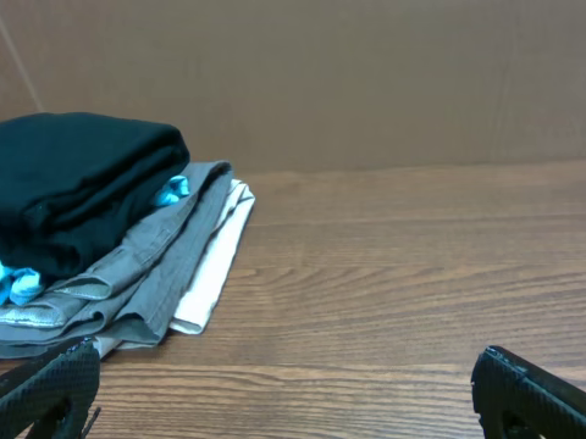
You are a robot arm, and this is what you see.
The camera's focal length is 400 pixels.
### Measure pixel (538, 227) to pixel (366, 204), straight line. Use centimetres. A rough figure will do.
19 cm

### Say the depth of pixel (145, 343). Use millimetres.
310 mm

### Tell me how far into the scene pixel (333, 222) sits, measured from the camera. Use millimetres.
478 mm

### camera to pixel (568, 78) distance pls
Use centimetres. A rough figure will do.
53 cm

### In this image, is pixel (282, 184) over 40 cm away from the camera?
yes

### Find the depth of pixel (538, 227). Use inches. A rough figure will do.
17 in

